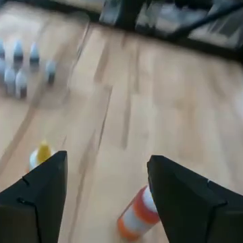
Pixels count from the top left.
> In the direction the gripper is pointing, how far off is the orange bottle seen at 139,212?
9 cm
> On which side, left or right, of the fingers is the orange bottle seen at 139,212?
right
